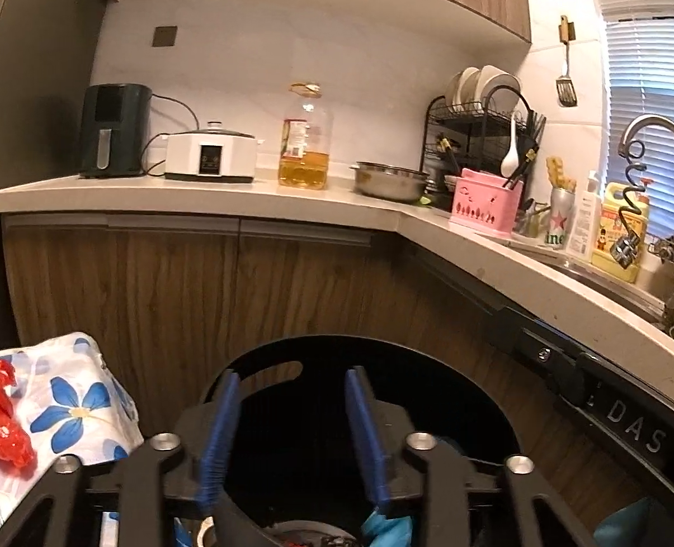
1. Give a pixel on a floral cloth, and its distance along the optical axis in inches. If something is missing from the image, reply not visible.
[74, 403], 9.4 inches
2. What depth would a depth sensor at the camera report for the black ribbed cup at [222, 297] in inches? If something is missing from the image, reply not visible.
not visible
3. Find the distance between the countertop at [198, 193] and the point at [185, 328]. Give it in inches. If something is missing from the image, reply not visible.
Around 12.3 inches
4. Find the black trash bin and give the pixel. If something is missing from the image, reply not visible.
[409, 352]
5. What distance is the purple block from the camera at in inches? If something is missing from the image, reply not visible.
not visible
